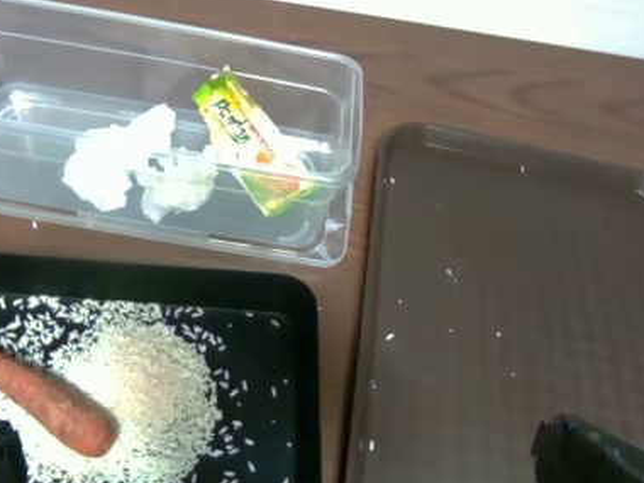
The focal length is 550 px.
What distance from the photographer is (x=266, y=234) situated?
0.45 meters

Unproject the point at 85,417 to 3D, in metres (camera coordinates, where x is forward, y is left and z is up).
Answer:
(0.320, 0.144, -0.107)

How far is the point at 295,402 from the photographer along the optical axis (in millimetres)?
377

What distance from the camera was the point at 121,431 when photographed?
1.123 ft

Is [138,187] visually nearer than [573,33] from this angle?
Yes

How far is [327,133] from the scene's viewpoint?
1.592 ft

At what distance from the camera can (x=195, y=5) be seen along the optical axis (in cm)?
61.8

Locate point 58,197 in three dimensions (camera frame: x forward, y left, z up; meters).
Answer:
(0.411, 0.204, 0.034)

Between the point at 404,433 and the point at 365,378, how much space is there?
4.5 cm

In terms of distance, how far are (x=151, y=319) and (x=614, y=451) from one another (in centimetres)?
35.3

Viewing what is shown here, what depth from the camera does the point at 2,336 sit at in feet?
1.18

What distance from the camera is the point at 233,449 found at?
0.35 m

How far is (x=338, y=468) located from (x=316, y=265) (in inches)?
6.12

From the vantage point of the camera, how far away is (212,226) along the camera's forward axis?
0.43 metres

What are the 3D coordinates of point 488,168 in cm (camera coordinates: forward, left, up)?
(54.5, -15.9, 7.0)

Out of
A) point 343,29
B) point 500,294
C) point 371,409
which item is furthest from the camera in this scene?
point 343,29

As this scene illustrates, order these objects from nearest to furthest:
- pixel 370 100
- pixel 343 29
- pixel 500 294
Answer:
pixel 500 294, pixel 370 100, pixel 343 29

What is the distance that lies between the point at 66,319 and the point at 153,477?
0.13 m

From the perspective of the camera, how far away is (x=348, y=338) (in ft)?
1.36

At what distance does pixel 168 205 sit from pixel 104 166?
5.6cm

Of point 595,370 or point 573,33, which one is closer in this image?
point 595,370

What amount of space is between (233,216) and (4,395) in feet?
0.66
